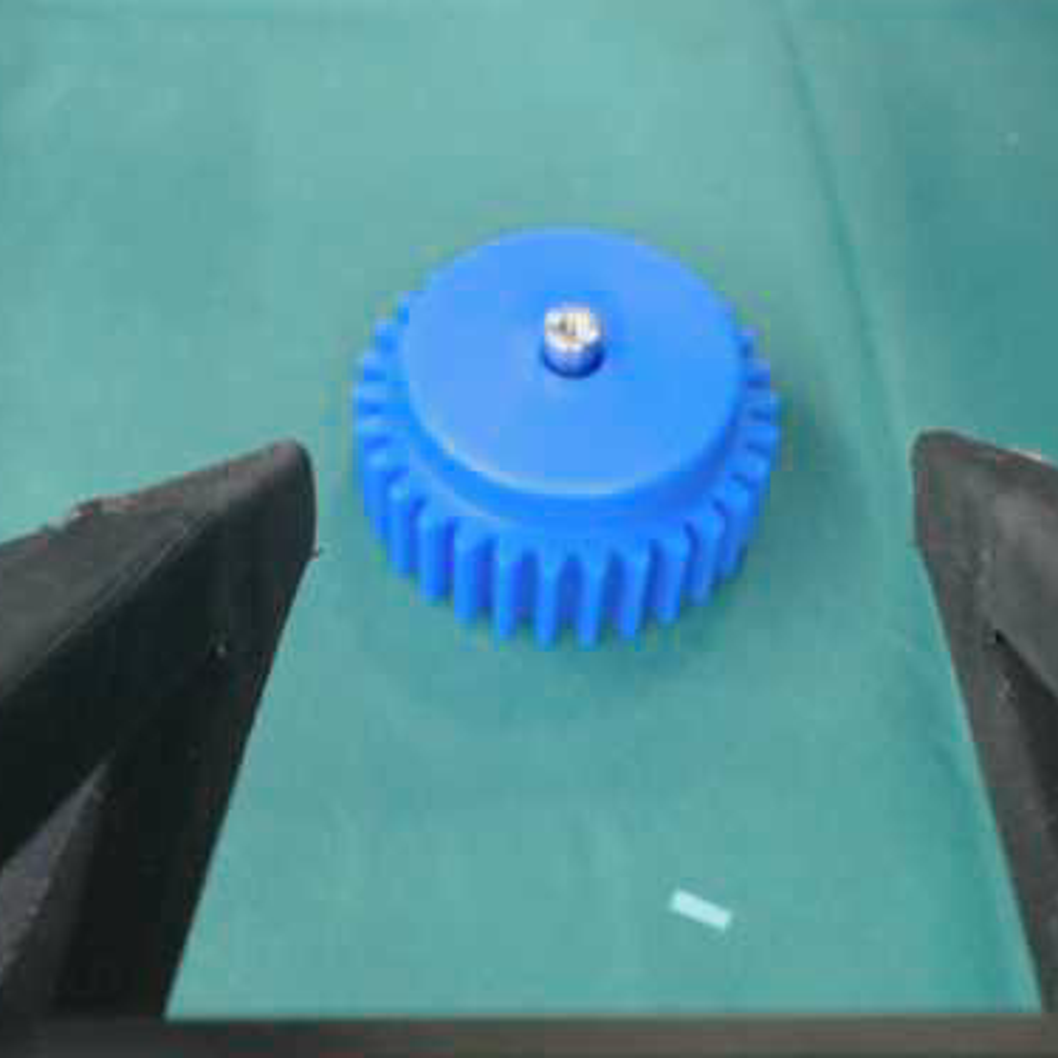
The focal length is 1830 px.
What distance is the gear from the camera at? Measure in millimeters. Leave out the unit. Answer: 373
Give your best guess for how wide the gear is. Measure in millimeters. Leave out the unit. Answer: 89
